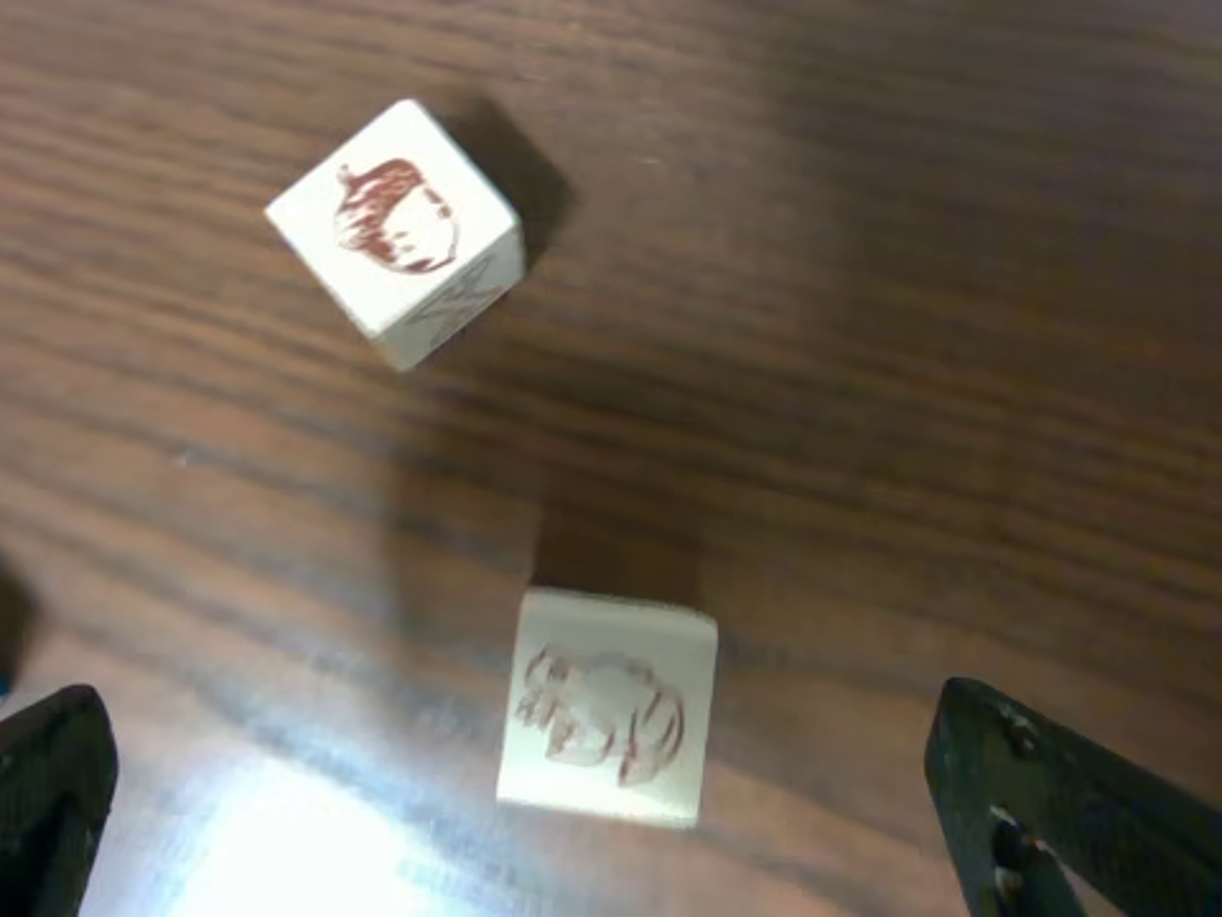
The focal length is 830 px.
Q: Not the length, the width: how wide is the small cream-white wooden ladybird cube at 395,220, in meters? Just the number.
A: 0.031
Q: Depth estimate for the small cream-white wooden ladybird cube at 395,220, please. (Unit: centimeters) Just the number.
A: 13.4
